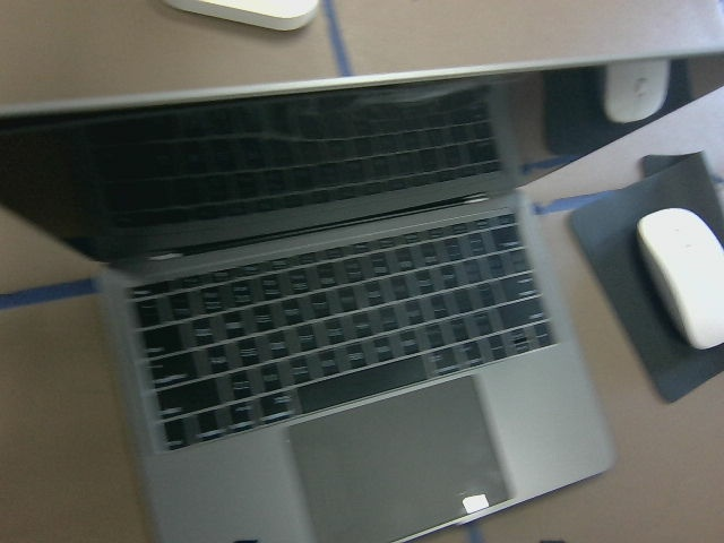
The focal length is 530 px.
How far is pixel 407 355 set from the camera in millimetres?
359

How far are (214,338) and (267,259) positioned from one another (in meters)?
0.062

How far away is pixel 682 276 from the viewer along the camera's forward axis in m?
0.396

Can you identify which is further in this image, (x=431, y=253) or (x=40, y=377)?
(x=431, y=253)

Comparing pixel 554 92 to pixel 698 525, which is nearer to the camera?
pixel 554 92

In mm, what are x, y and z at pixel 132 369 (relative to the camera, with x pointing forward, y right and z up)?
(318, -139, -57)

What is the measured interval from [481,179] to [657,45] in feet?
0.943

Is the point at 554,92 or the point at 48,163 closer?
the point at 48,163

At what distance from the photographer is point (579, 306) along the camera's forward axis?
0.402 m

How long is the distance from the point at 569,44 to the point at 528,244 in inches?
7.55

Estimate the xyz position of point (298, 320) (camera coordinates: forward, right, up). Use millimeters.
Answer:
(347, -42, -30)

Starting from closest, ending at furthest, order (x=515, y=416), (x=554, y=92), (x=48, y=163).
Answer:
(x=48, y=163)
(x=554, y=92)
(x=515, y=416)

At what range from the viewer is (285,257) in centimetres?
35.4

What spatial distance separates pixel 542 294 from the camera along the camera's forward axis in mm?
392

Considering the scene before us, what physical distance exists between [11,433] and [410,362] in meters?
0.242

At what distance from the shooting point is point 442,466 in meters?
0.349

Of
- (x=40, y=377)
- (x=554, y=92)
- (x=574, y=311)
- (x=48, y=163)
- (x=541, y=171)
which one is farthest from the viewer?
(x=574, y=311)

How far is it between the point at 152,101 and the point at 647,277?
0.400m

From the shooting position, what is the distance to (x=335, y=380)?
345 millimetres

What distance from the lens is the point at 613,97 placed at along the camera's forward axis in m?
0.222

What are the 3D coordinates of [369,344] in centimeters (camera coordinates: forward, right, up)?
(35.5, 0.5, -4.7)

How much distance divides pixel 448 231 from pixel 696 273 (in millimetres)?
193

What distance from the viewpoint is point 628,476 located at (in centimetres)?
38.1
